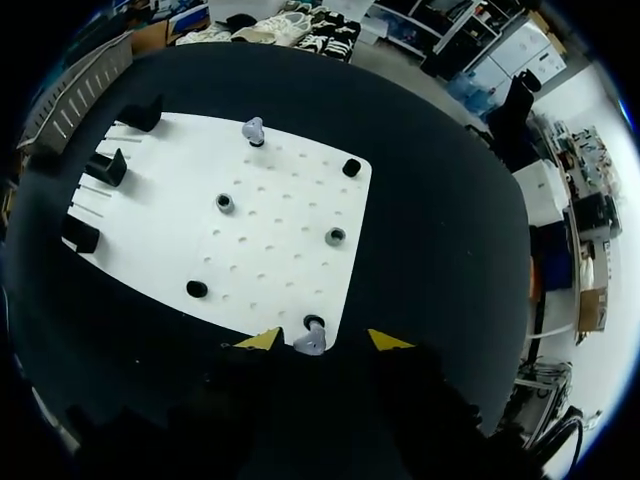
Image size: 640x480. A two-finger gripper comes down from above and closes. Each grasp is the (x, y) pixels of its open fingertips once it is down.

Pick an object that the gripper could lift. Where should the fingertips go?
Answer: [[229, 150], [276, 145]]

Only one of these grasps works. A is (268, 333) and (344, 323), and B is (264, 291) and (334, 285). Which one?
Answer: A

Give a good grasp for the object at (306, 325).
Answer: [[281, 316], [333, 341]]

